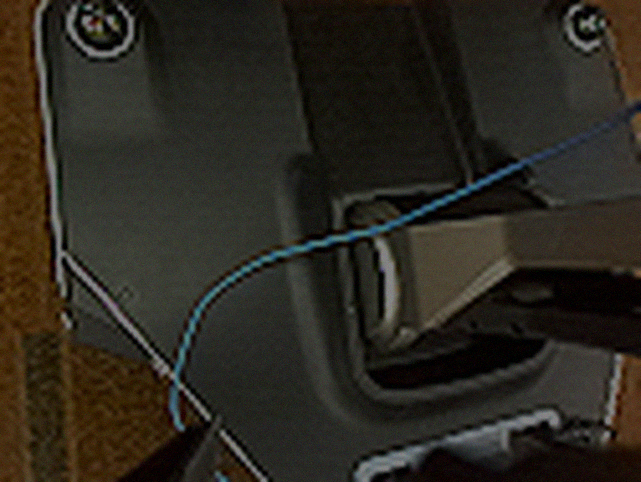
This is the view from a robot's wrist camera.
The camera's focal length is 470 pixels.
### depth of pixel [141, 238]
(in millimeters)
approx. 380 mm

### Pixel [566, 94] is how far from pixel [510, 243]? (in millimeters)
approx. 381 mm

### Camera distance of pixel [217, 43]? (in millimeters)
approx. 433 mm

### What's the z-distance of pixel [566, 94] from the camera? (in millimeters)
approx. 563 mm

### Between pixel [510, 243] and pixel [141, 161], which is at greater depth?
pixel [141, 161]

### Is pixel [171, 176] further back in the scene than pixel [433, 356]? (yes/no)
no

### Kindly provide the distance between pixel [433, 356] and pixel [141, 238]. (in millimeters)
approx. 299 mm

